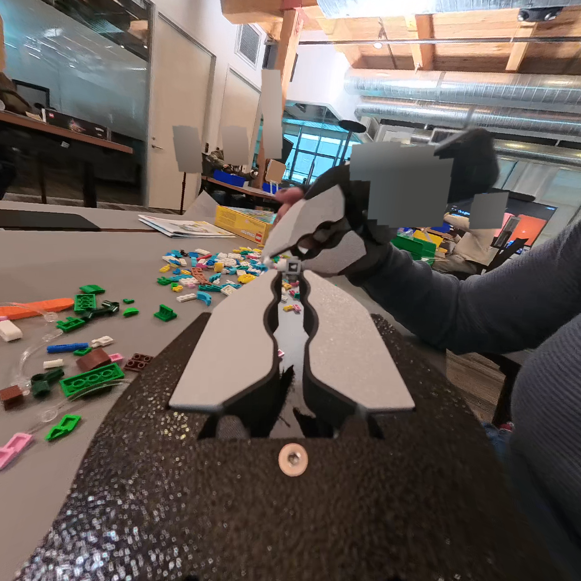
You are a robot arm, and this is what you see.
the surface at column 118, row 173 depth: 3485 millimeters.
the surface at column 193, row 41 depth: 3451 millimeters.
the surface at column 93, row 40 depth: 2697 millimeters.
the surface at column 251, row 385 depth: 68 millimeters.
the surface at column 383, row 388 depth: 68 millimeters.
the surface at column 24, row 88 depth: 1793 millimeters.
